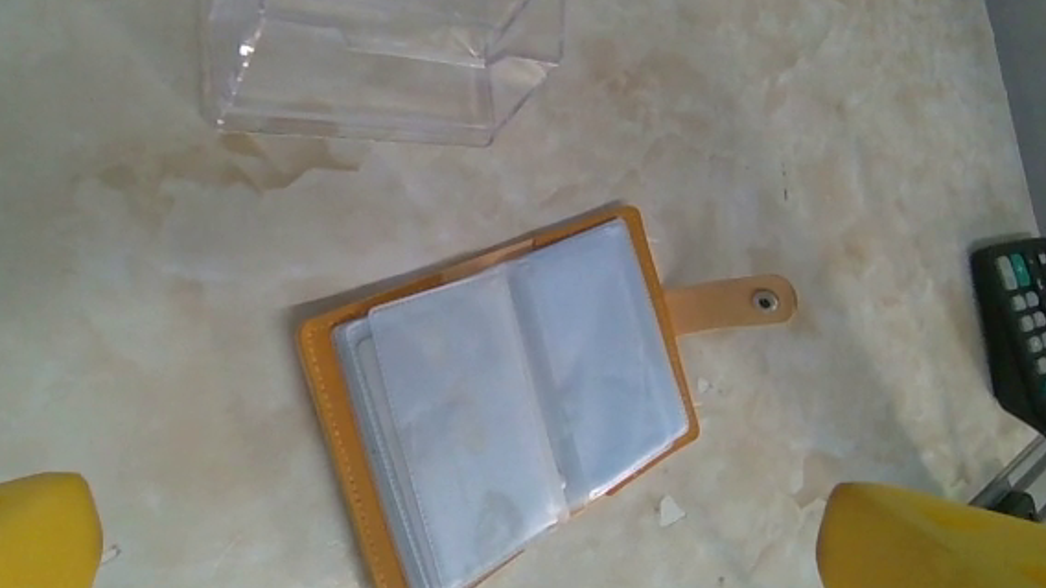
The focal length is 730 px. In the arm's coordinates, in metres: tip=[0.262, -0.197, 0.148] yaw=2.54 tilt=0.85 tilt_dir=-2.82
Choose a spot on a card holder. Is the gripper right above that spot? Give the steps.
Card holder: pixel (501, 402)
Spot straight below the gripper: (185, 444)
Gap right in the picture ≈ 0.103 m
Gap up in the picture ≈ 0.012 m
Picture right, in the arm's axes = (cos(yaw), sin(yaw)) = (cos(2.54), sin(2.54)) = (-0.824, 0.566)
Picture up, in the arm's axes = (-sin(yaw), cos(yaw)) = (-0.566, -0.824)
Move = gap right × picture right + gap up × picture up = 0.103 × (-0.824, 0.566) + 0.012 × (-0.566, -0.824) = (-0.092, 0.048) m
New position = tip + move = (0.262, -0.197) + (-0.092, 0.048) = (0.170, -0.149) m
Distance to move = √((-0.092)² + 0.048²) = 0.104 m
Lined up (within 0.02 m)? 0.104 ≥ 0.02, so no
